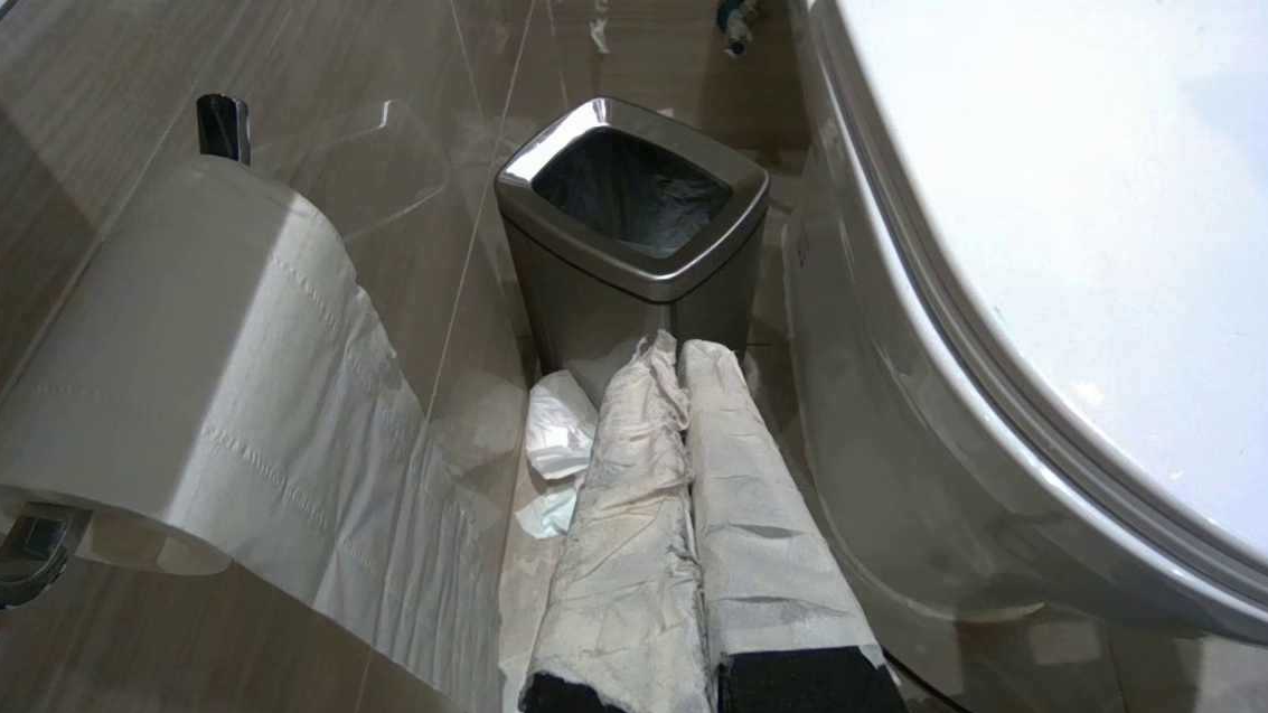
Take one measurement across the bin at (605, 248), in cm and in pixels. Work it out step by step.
Physical span: about 24.5 cm
Endpoints: (517, 273), (765, 205)
Span in the image = sqrt((765 - 517)^2 + (273 - 205)^2) = 257 px
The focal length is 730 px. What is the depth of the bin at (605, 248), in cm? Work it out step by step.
Depth = focal length * physical span / span in the image = 730 * 24.5 / 257 = 69.6 cm
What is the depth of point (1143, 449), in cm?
32.2
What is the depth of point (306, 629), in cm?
40.6
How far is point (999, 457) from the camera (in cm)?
37.1
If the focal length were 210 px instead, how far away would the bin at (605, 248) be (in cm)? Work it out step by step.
Depth = focal length * physical span / span in the image = 210 * 24.5 / 257 = 20.0 cm
